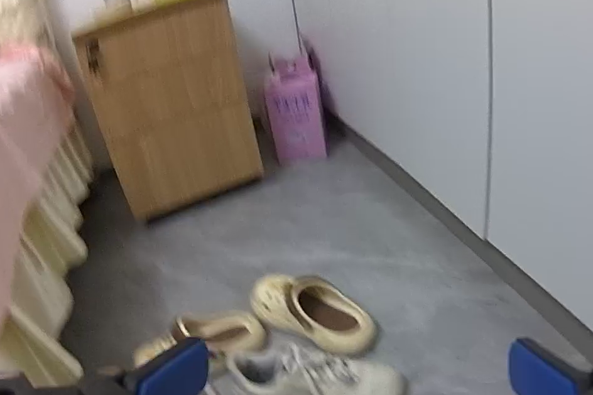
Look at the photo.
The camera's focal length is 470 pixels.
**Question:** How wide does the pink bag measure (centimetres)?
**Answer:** Width-wise, the pink bag comes in at 17.4 centimetres.

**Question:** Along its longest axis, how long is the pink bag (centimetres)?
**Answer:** Tip to tip, the pink bag measures about 32.6 centimetres.

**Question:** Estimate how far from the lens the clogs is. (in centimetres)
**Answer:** The clogs appears at a camera distance of 85.8 centimetres.

